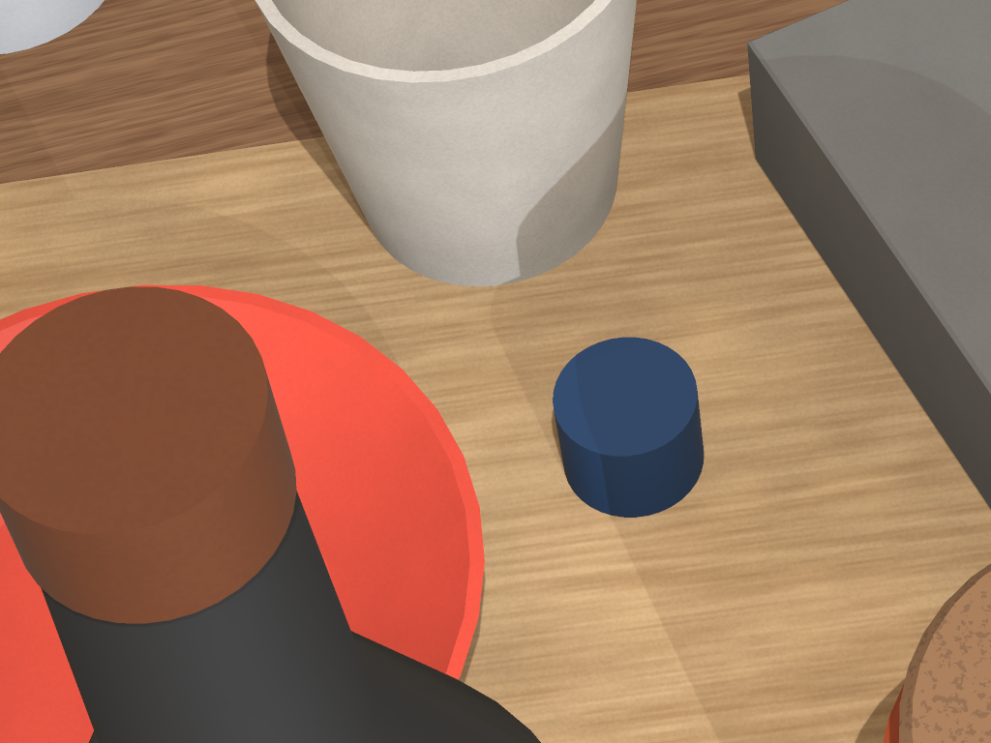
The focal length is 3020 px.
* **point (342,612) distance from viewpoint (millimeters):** 339
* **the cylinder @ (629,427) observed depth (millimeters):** 628
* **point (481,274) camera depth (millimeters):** 679
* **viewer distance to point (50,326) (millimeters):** 308
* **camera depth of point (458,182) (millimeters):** 643
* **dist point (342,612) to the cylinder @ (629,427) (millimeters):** 294
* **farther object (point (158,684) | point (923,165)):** point (923,165)
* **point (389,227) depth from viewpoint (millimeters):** 674
